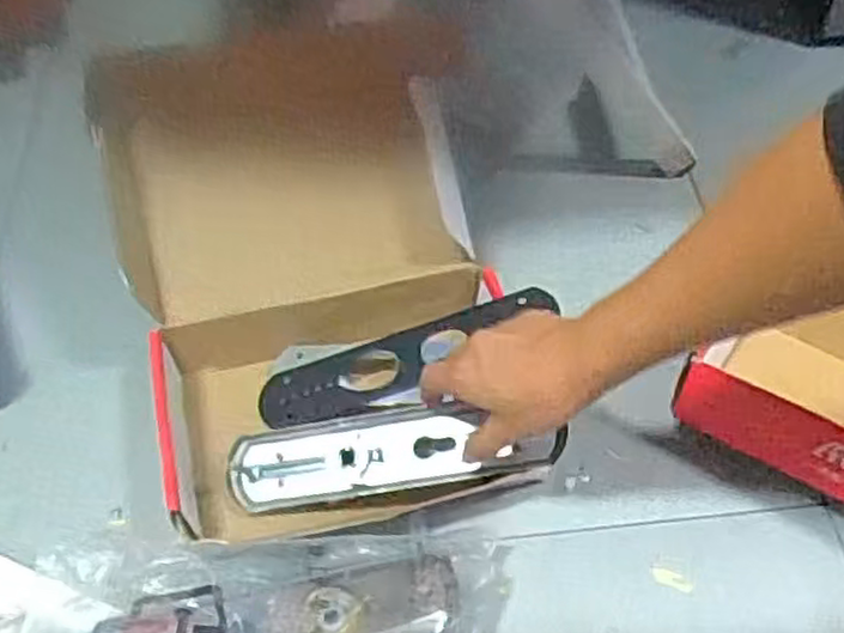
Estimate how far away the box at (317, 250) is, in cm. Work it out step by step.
Edges: (261, 33), (353, 529)
Physical size ≈ 35.1 cm
Apparent size = √((353 - 261)² + (529 - 33)²) = 504 px
Focal length ≈ 850 px
Distance from the camera = focal length · physical size / apparent size = 850 · 35.1 / 504 = 59.2 cm
